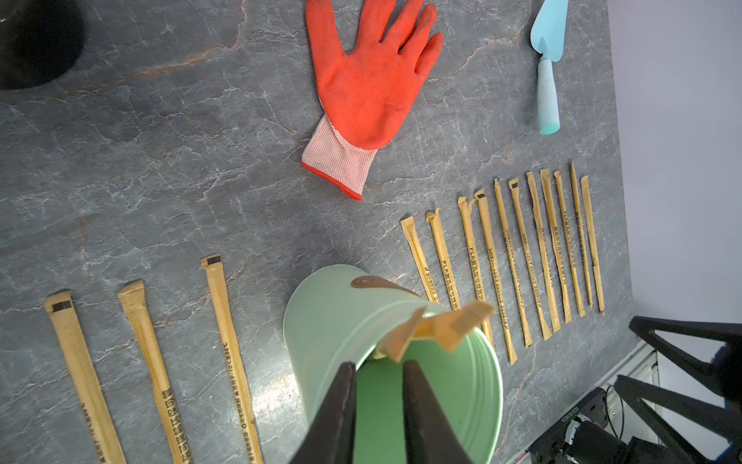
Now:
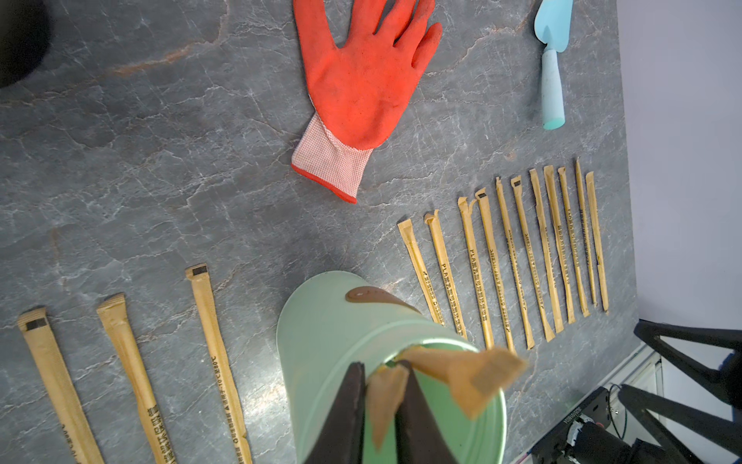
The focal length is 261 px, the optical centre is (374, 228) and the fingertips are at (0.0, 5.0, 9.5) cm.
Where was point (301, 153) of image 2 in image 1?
[311, 151]
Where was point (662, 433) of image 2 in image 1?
[657, 421]
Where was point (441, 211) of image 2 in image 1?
[441, 210]
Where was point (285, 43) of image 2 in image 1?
[297, 49]
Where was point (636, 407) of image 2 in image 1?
[632, 397]
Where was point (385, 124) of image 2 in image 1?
[389, 126]
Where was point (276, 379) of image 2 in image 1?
[283, 367]
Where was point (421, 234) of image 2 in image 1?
[423, 231]
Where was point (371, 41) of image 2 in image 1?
[377, 48]
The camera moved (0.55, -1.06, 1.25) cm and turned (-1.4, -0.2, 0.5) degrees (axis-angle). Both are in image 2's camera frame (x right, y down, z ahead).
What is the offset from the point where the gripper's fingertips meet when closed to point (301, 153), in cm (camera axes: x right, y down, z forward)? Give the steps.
Match in image 1: (311, 151)
Lens distortion: small
Corrected for the turn = (311, 151) rotated by (1.4, 0.2, -0.5) degrees = (311, 145)
Parallax in x = 311 − 301 = 10 px
Pixels from centre = 311 − 374 = -63 px
Depth = (focal length × move right − pixels from centre × move ahead) / parallax = (261 × 0.55 − (-63) × 1.25) / 10 = (143.55 − (-78.75)) / 10 = 222.3 / 10 = 22.2 cm
Right of the camera ≈ -6.2 cm
Down from the camera ≈ -6.0 cm
From the fingertips = (right, down, depth) − fingertips = (-6.2, -6.0, 22.2) − (0.0, 5.0, 9.5) = (-6.2, -11.0, 12.7) cm
Is that point where the fingertips would close? no
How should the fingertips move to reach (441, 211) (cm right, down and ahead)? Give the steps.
Match in image 1: (441, 210)
Lens distortion: small
Corrected for the turn = (441, 210) rotated by (1.4, 0.2, -0.5) degrees = (442, 203)
Parallax in y = 203 − 211 = -8 px, too small to triangulate
Depth ≈ 30.7 cm
Right of the camera = (x − centre x) × depth / focal length = (441 − 374) × 30.7 / 261 = 7.9 cm
Down from the camera = (y − centre y) × depth / focal length = (211 − 228) × 30.7 / 261 = -2.0 cm
From the fingertips = (right, down, depth) − fingertips = (7.9, -2.0, 30.7) − (0.0, 5.0, 9.5) = (7.9, -7.0, 21.2) cm
Is that point where the fingertips would close? no
